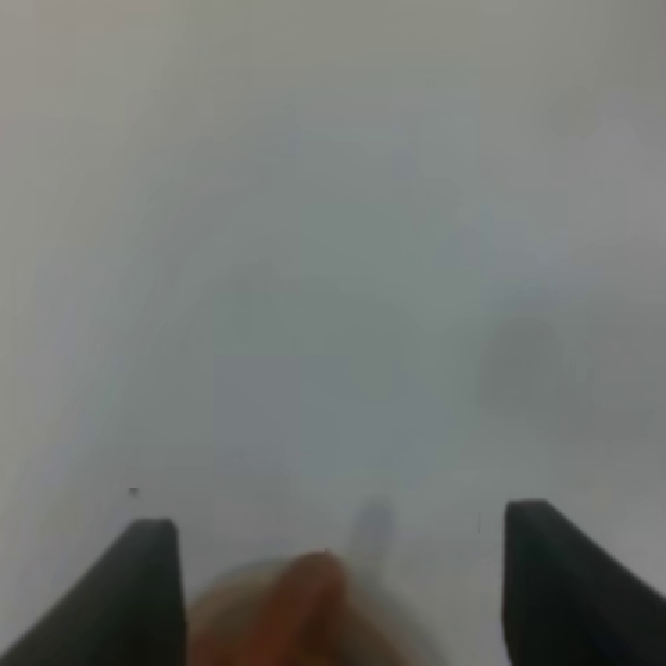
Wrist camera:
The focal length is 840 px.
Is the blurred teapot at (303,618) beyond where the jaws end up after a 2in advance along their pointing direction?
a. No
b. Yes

b

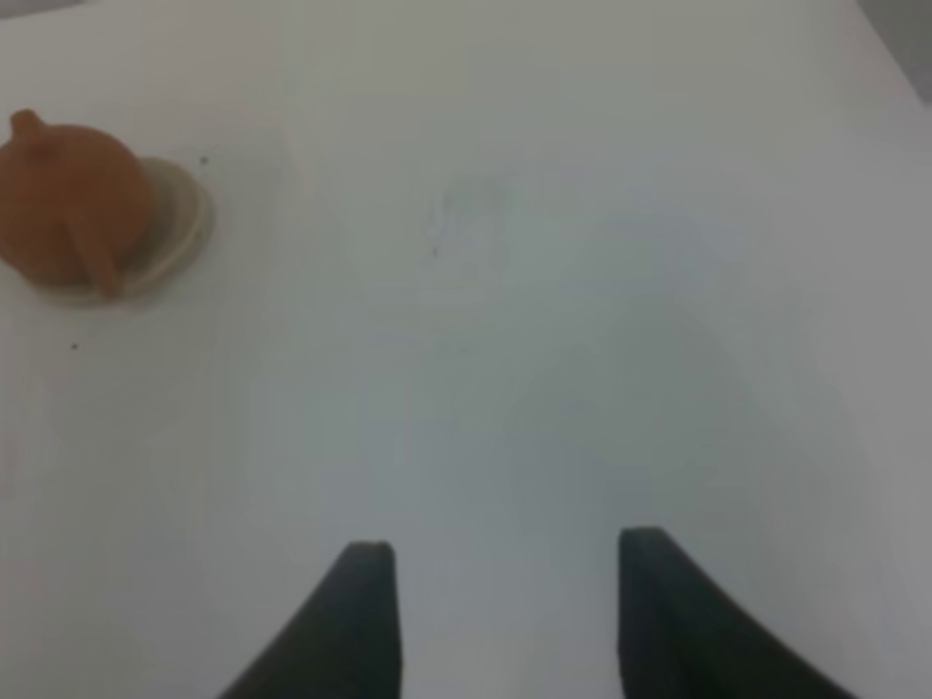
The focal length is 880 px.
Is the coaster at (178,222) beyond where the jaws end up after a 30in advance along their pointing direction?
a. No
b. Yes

a

